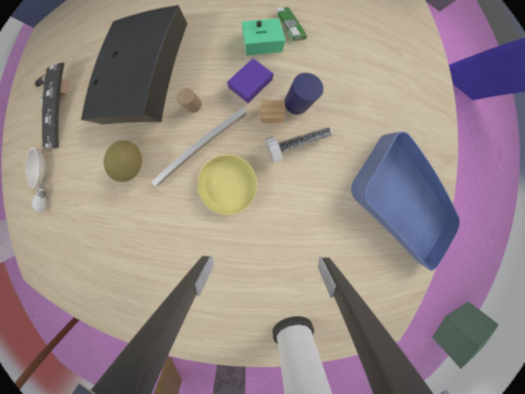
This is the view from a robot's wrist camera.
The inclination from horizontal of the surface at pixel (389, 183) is 0 deg.
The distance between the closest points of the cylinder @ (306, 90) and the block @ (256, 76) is 33 millimeters.
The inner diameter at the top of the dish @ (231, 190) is 85 millimeters.
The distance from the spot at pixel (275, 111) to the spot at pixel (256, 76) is 62 millimeters.
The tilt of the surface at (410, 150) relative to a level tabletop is 89 deg.
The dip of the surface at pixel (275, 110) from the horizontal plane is 0 deg.
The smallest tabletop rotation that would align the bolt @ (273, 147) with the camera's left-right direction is 20 deg.
